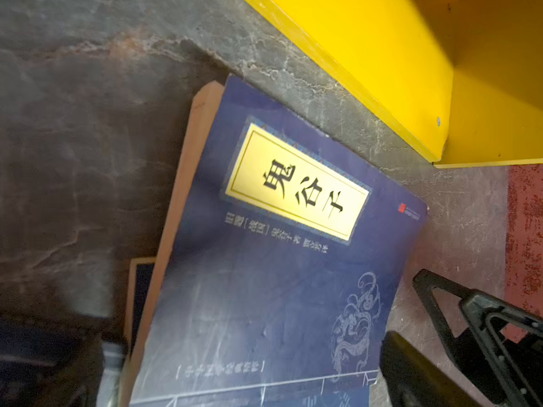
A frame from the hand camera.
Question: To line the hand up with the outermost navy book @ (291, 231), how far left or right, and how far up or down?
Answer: Right: 2.7 cm / up: 0.5 cm.

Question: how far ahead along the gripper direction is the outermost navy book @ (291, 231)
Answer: 5.8 cm.

